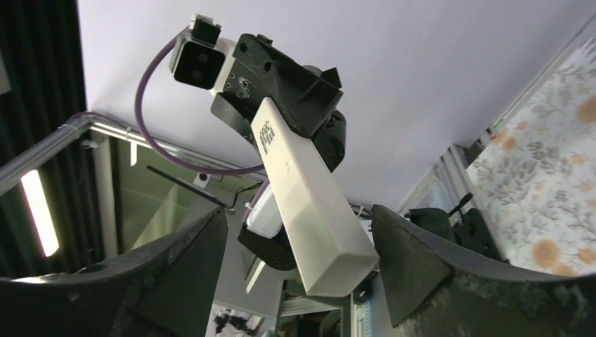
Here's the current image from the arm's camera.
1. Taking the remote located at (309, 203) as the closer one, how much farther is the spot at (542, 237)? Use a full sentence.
The spot at (542, 237) sits deeper in the scene than the remote located at (309, 203), by 0.3m.
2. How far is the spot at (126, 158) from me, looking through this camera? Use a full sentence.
From the viewpoint of this photo, the spot at (126, 158) is 2.8m away.
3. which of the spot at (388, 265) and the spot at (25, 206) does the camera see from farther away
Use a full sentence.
For the spot at (388, 265) versus the spot at (25, 206), the deeper object is the spot at (25, 206).
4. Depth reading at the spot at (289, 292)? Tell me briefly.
From the lens, the spot at (289, 292) is about 2.3m away.
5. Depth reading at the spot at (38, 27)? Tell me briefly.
The depth at the spot at (38, 27) is 1.8m.
